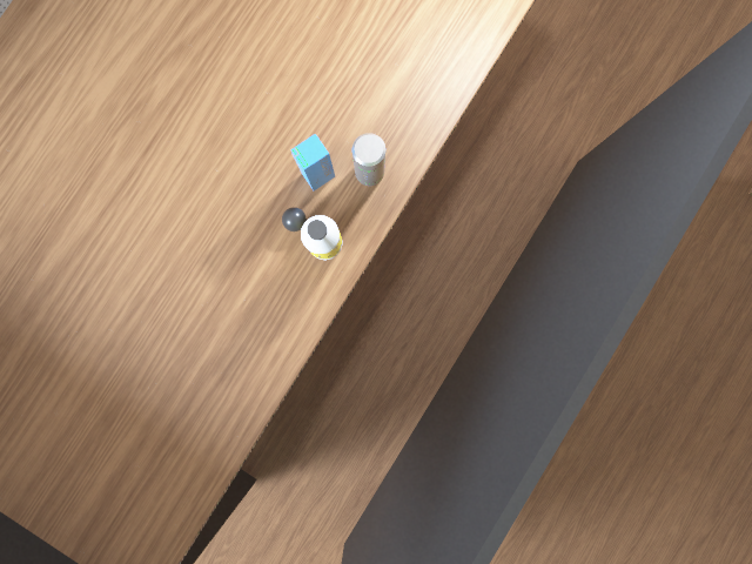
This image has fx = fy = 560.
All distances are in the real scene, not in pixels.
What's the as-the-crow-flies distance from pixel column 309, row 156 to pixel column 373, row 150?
Around 99 mm.
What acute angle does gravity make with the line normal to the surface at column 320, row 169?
Around 90 degrees.
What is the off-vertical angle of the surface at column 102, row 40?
Around 90 degrees.
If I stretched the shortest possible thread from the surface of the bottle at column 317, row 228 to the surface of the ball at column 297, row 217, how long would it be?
Around 13 mm.
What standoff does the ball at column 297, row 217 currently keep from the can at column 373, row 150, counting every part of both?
Around 112 mm.
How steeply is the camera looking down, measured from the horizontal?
Around 86 degrees.
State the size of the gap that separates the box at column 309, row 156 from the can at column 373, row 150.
Around 35 mm.
